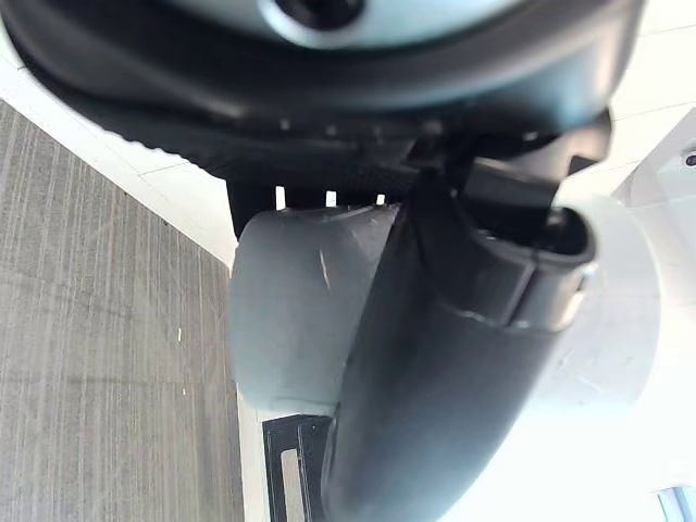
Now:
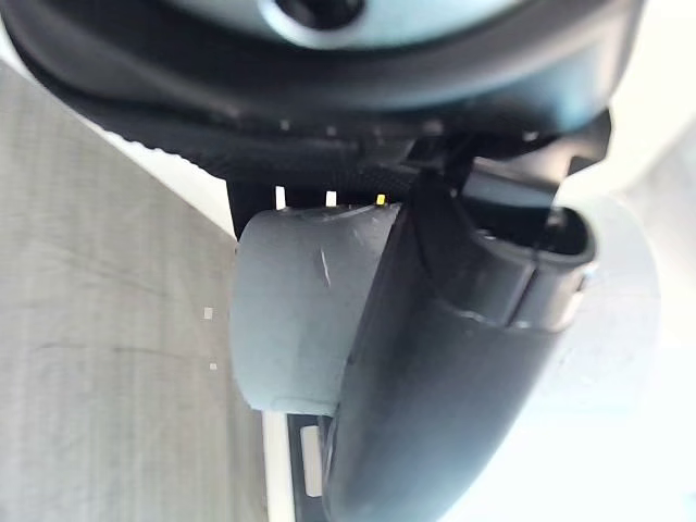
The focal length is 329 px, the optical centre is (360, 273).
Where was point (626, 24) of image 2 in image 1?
on the gripper
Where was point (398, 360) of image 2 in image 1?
on the gripper
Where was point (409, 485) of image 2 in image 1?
moved
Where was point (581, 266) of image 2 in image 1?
on the gripper
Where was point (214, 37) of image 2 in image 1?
on the gripper
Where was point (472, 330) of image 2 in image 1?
on the gripper
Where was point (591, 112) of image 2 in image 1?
on the gripper
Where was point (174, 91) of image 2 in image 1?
on the gripper
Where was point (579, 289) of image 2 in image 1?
on the gripper
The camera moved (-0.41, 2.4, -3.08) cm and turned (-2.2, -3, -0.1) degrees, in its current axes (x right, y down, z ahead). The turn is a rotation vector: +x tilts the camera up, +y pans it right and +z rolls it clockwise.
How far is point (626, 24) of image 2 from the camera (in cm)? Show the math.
In image 1: it moves with the camera, so can't triangulate
Estimated depth ≈ 4.1 cm
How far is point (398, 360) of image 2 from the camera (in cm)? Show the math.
In image 1: it moves with the camera, so can't triangulate
Estimated depth ≈ 6.2 cm
